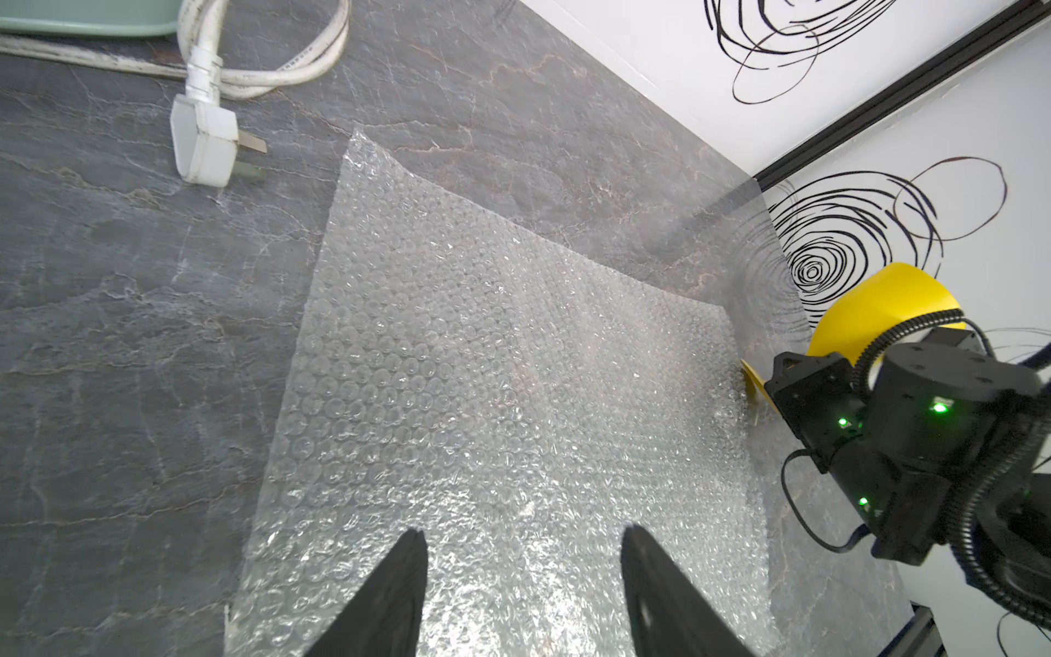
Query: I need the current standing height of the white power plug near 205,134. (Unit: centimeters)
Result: 3.4 centimetres
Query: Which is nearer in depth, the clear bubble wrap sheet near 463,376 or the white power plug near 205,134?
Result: the white power plug
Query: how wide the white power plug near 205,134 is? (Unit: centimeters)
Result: 2.9 centimetres
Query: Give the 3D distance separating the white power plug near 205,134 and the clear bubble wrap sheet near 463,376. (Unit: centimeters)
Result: 16.2 centimetres
